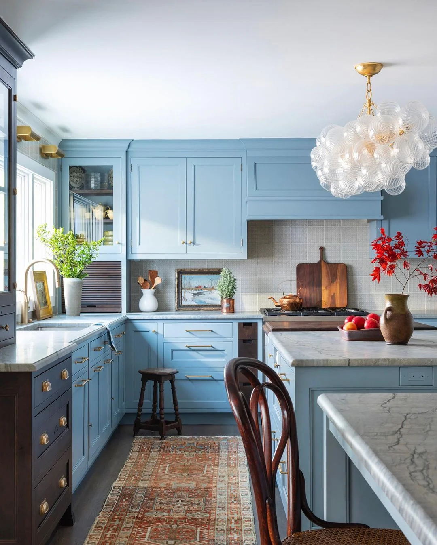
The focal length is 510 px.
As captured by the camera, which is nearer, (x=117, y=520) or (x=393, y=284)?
(x=117, y=520)

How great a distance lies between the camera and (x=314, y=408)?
2176 millimetres

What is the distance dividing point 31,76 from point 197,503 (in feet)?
8.69

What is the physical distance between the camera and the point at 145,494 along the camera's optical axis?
2850 mm

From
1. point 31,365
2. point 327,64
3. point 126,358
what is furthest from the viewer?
point 126,358

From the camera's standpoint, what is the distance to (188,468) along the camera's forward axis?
322 cm

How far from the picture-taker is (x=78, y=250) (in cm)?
426

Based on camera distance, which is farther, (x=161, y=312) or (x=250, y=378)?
(x=161, y=312)

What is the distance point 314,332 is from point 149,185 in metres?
2.20

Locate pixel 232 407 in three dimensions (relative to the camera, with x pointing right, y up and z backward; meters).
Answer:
(0.03, -0.28, -1.05)

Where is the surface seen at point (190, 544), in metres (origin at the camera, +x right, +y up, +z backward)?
(-0.13, -1.24, -2.32)

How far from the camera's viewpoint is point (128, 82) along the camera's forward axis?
3172 mm

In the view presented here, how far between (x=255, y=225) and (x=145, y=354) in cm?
159

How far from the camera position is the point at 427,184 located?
4.54 meters

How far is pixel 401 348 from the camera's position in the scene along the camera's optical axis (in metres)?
2.35

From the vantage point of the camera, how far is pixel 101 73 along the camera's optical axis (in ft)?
9.96

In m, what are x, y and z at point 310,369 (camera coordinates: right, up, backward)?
(0.39, -0.41, -2.15)

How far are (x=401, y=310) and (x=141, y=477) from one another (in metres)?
1.83

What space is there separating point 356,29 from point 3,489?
2.59 metres

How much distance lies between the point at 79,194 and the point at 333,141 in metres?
2.52

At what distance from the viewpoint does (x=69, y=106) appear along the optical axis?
11.8 feet

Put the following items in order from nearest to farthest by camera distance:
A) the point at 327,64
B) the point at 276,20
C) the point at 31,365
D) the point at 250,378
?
the point at 250,378, the point at 31,365, the point at 276,20, the point at 327,64
